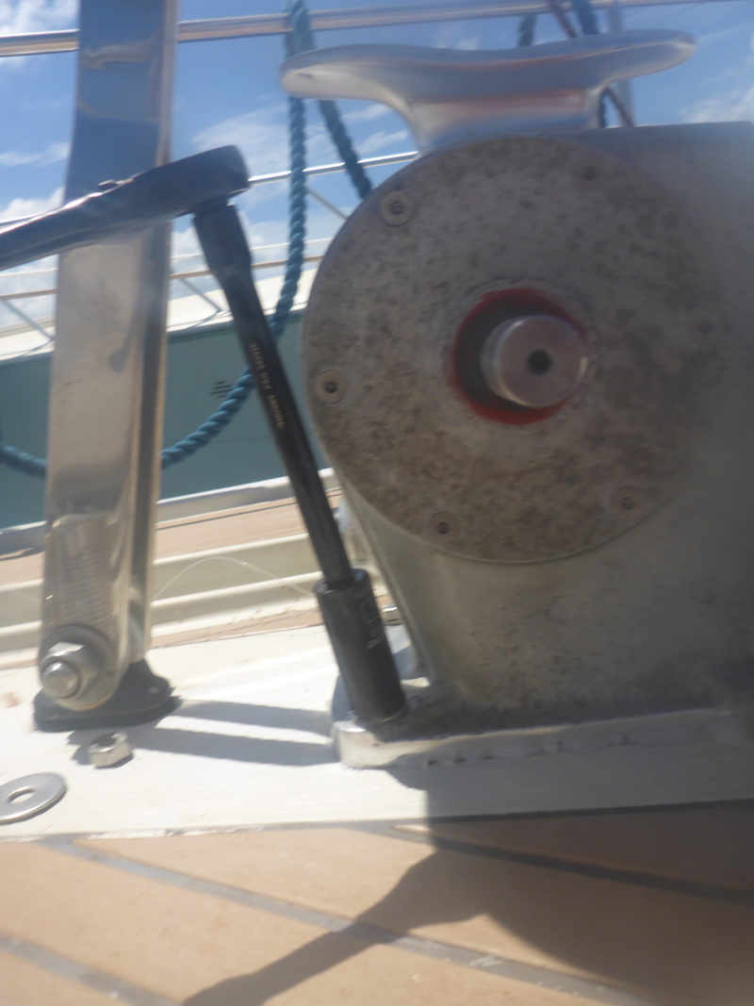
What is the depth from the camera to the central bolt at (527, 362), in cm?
26.8
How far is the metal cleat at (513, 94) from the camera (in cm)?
30.7
